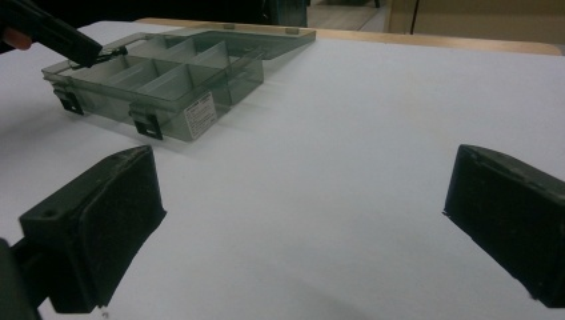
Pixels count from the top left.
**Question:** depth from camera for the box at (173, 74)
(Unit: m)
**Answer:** 0.272 m

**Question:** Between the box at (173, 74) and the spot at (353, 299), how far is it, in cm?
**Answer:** 24.1 cm

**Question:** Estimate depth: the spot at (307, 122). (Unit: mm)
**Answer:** 261 mm

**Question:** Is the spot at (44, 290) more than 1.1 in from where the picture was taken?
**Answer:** yes

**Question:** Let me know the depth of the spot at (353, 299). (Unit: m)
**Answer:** 0.138 m

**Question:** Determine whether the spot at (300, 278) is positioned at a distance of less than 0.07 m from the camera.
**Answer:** no

